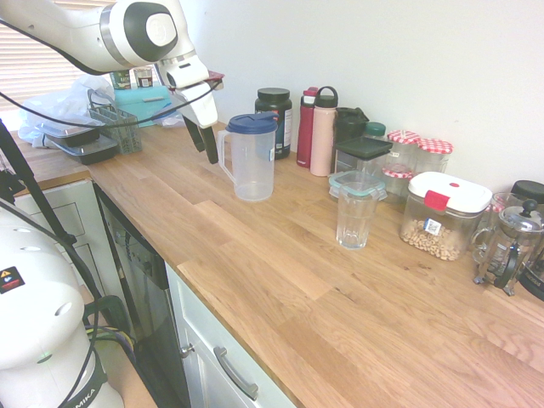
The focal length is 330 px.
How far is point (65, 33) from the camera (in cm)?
50.3
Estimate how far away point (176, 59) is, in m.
0.605
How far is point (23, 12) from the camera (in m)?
0.428
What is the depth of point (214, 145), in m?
0.703
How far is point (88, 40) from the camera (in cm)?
51.8
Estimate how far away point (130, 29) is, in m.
0.492
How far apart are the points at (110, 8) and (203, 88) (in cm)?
18.0
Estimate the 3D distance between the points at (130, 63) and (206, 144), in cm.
20.5
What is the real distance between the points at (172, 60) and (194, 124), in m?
0.172
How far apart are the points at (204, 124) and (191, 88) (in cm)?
6.6
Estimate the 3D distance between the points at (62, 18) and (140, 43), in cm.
12.0
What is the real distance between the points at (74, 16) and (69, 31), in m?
0.030
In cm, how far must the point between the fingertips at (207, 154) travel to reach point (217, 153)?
5.3
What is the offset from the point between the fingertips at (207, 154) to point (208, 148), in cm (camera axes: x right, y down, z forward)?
1.4, -0.3, -6.3
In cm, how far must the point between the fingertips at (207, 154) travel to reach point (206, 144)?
7.3
